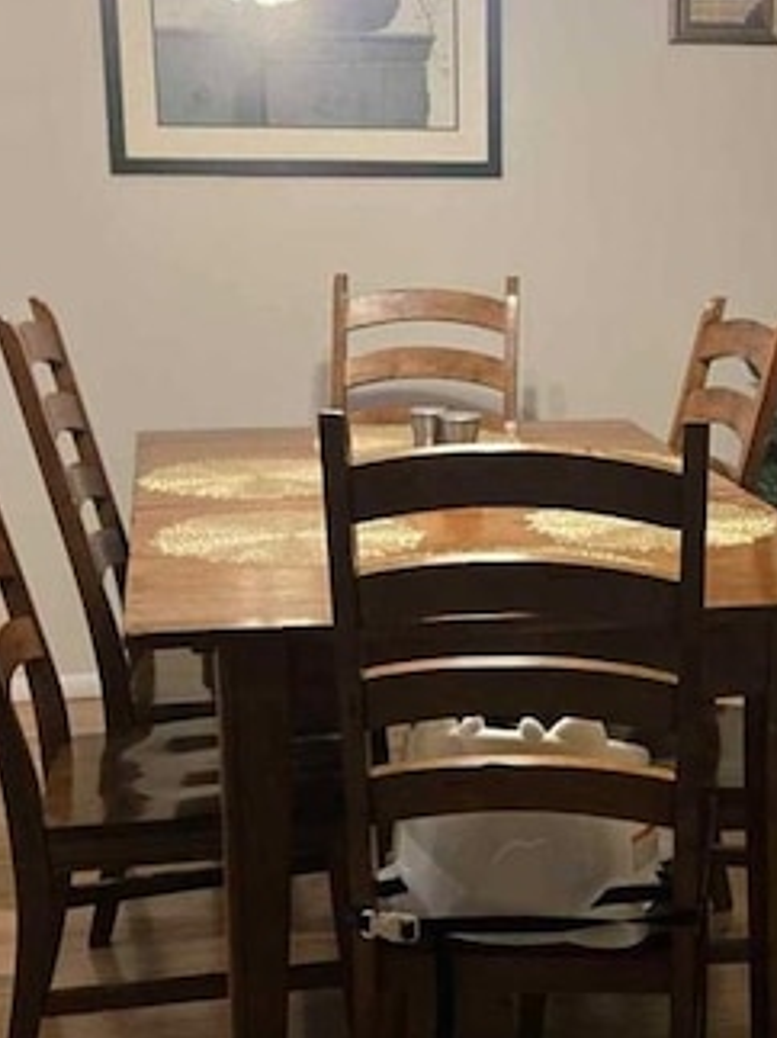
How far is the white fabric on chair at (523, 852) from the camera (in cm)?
198.2
